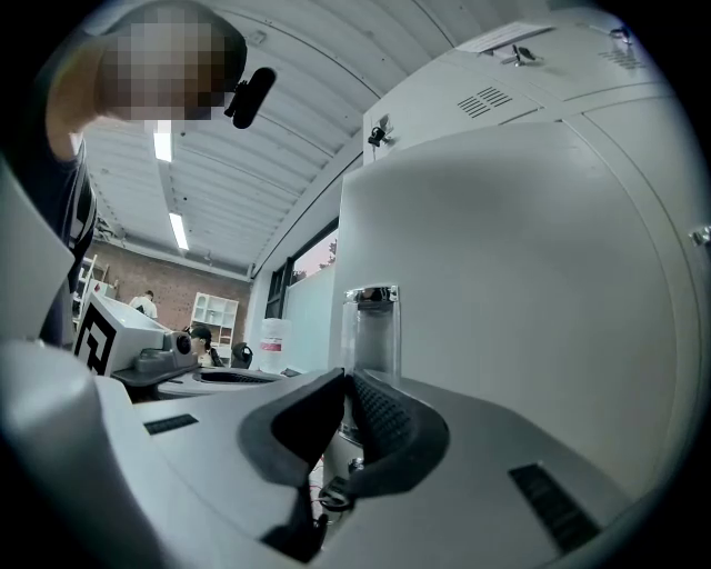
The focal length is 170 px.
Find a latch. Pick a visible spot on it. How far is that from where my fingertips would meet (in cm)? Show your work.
Where the fingertips would meet: at (342, 366), depth ≈ 10.7 cm
Latch: at (373, 322), depth ≈ 11.5 cm
Ahead = object depth − fingertip depth = 11.5 − 10.7 = 0.8 cm
Right of the fingertips ≈ 2.2 cm
Down from the fingertips ≈ -2.8 cm
Total distance = √(ahead² + right² + down²) = √(0.8² + 2.2² + (-2.8)²) = 3.6 cm
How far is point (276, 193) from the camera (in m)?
1.89
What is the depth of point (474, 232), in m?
0.10
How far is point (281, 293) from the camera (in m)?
2.72
